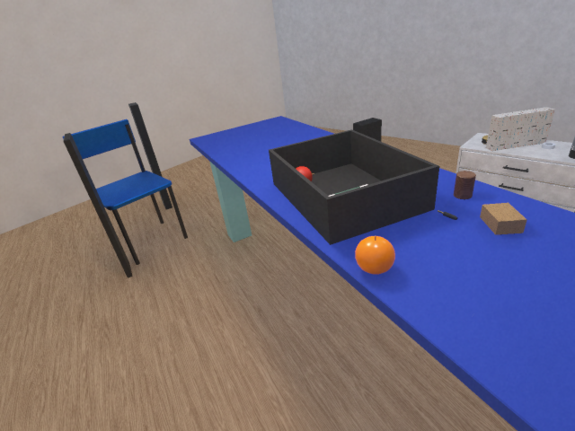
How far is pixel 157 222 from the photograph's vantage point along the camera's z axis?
2756 millimetres

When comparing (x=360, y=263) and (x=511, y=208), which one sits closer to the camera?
(x=360, y=263)

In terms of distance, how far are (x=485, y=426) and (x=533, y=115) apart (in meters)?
1.523

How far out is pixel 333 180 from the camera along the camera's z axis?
3.479ft

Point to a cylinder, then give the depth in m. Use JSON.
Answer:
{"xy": [464, 185], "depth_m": 0.853}

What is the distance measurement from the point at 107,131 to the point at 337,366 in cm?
206.1

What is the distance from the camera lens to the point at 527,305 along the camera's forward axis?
0.556 m

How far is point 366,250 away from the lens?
25.04 inches

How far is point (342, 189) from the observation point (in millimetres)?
1004

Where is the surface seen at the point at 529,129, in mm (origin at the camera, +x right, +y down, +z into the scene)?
(1308, -463, 1789)

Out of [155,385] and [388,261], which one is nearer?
[388,261]

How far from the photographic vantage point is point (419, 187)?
79.3cm

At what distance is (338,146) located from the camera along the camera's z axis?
43.94 inches

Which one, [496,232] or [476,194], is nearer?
[496,232]

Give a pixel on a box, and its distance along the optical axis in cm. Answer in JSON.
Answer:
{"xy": [503, 218], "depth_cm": 71.7}

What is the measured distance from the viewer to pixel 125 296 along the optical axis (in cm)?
198.9

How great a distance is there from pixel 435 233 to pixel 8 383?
197.3cm

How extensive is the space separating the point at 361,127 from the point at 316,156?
1003 millimetres

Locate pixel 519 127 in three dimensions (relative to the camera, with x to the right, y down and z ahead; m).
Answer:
(1.246, -0.470, 1.778)
